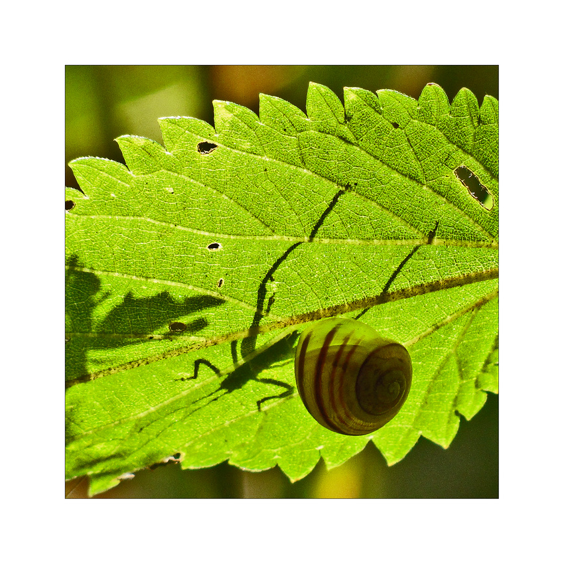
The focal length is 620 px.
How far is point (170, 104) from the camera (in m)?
0.10
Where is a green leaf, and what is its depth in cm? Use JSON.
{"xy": [271, 272], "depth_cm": 9.7}
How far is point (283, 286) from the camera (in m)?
0.10
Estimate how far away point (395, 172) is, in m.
0.10
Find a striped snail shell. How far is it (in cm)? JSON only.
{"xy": [350, 375], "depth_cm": 9.3}
